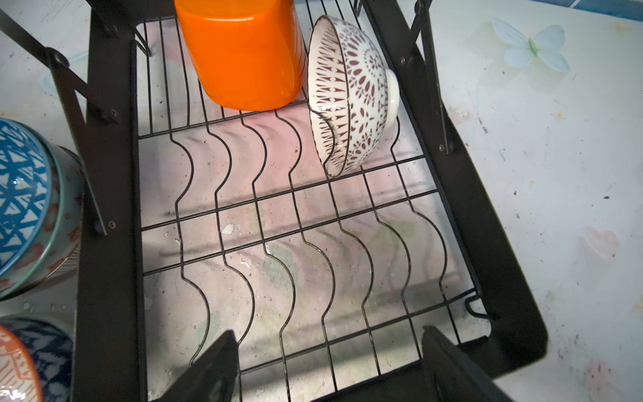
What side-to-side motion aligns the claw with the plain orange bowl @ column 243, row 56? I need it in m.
left: 0.068 m

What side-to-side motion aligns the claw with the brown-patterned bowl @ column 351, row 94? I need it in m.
right: 0.017 m

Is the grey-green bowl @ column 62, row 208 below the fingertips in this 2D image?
no

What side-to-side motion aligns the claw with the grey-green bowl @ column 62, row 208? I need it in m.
left: 0.172 m

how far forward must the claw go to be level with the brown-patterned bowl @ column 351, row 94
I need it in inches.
~3.8 in

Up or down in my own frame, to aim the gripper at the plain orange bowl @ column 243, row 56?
up

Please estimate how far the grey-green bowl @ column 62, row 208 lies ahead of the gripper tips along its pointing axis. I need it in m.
~0.073 m

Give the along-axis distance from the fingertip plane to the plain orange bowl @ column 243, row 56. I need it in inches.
~6.5 in

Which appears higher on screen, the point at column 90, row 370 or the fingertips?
the fingertips

